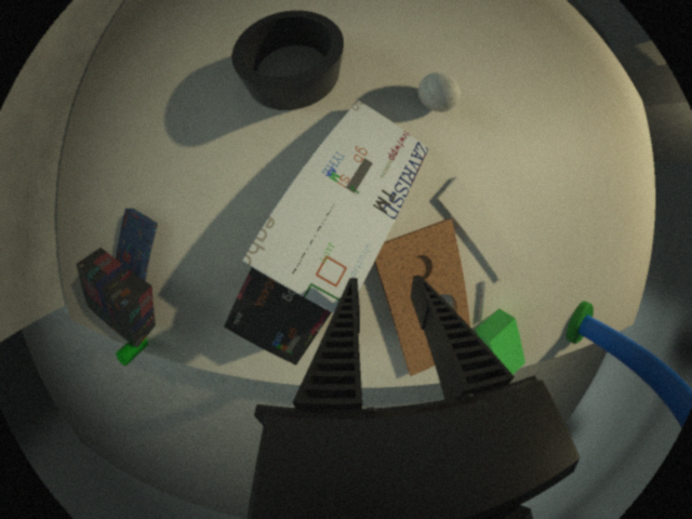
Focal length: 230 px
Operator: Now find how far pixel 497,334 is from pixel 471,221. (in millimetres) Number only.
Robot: 138
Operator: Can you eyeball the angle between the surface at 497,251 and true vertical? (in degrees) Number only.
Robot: 90
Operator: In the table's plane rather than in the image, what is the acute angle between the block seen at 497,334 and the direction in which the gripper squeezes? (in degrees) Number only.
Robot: 57
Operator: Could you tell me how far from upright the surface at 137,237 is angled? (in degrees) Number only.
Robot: 90
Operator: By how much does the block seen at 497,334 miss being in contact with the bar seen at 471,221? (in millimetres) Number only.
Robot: 40
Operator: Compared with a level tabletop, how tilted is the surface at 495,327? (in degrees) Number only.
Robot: 89
